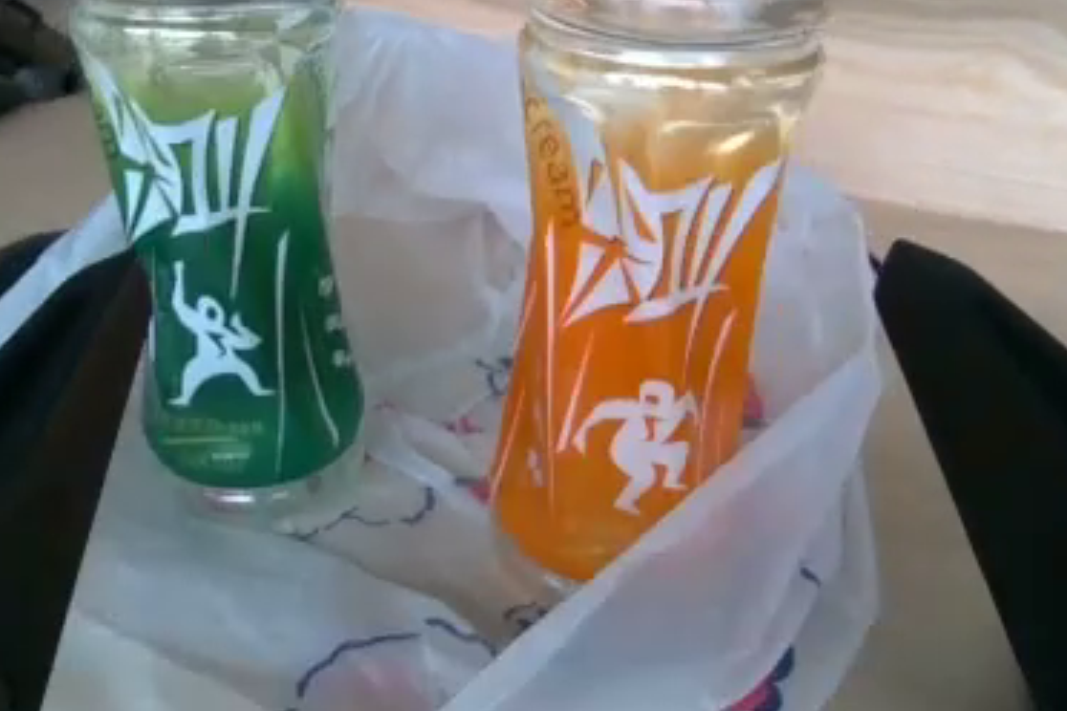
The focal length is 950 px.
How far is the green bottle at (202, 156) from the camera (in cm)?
24.5
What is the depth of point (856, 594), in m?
0.24
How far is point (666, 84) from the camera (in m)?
0.18
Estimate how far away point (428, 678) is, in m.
0.26
